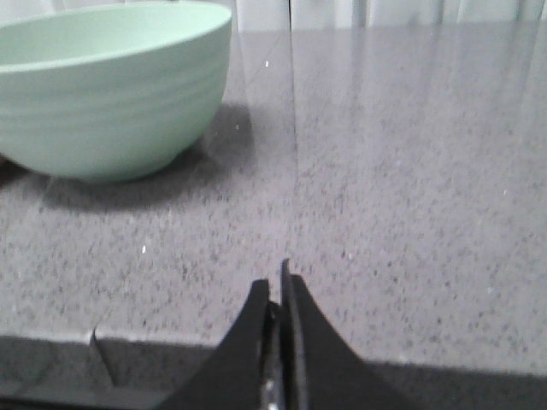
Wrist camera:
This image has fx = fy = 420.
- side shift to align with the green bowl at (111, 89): Left: 8.8 centimeters
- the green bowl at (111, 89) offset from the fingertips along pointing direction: 13.0 centimeters
